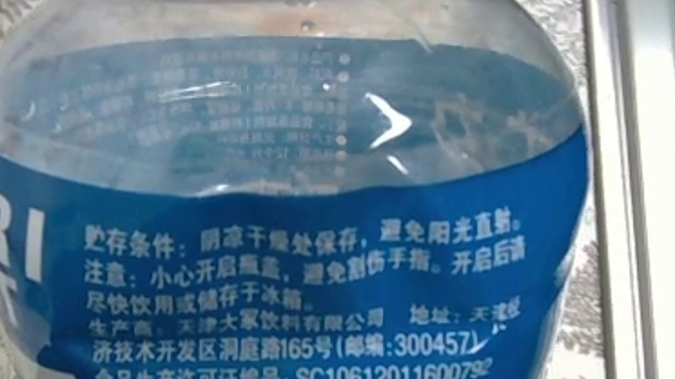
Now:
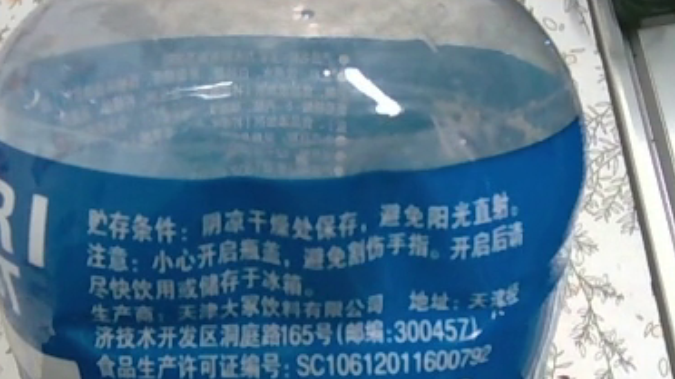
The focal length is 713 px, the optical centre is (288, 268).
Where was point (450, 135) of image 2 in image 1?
moved
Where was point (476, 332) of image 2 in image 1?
moved
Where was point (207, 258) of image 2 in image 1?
moved
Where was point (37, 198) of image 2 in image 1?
moved
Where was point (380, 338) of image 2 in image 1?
moved
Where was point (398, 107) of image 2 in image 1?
moved
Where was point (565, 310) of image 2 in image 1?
hidden
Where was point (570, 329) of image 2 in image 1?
hidden
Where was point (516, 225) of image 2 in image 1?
moved
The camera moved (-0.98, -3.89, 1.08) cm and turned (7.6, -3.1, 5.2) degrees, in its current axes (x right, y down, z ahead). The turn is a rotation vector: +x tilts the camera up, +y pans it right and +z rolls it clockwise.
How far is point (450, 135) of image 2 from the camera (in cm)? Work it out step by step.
In image 1: it moved, so can't triangulate
Estimated depth ≈ 5.8 cm
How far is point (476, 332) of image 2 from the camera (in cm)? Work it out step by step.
In image 1: it moved, so can't triangulate
Estimated depth ≈ 5.9 cm
